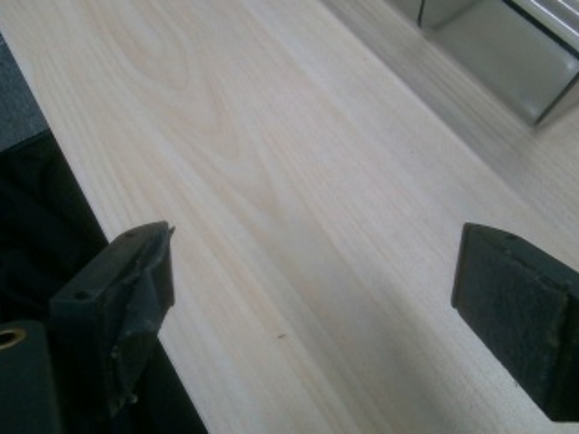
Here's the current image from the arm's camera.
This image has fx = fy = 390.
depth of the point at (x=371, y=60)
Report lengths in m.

Roughly 0.171 m

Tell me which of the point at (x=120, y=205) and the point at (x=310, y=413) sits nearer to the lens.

The point at (x=310, y=413)

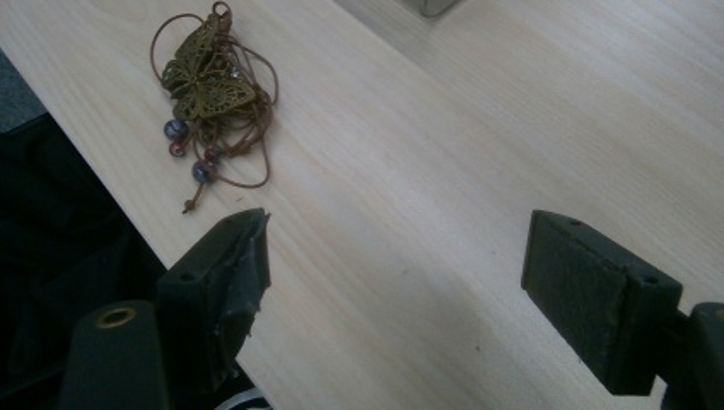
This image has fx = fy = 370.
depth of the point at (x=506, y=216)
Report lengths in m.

Roughly 0.145 m

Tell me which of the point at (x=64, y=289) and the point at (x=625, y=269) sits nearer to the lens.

The point at (x=625, y=269)

